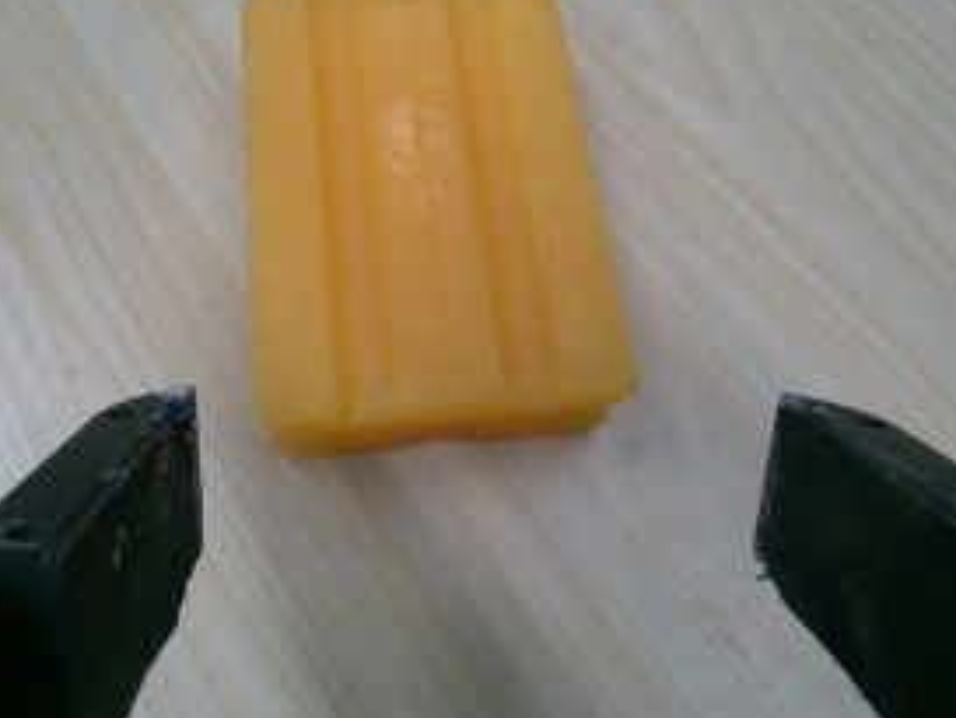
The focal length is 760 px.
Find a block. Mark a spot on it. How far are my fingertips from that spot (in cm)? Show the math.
Where the fingertips would meet: at (465, 418), depth ≈ 11.2 cm
Block: at (425, 201), depth ≈ 15.3 cm
Ahead = object depth - fingertip depth = 15.3 - 11.2 = 4.1 cm
Right of the fingertips ≈ -0.5 cm
Down from the fingertips ≈ -4.1 cm
Distance = √(ahead² + right² + down²) = √(4.1² + (-0.5)² + (-4.1)²) = 5.8 cm
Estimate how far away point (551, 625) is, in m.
0.155
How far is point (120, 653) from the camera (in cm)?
7.3
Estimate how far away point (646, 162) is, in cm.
19.1
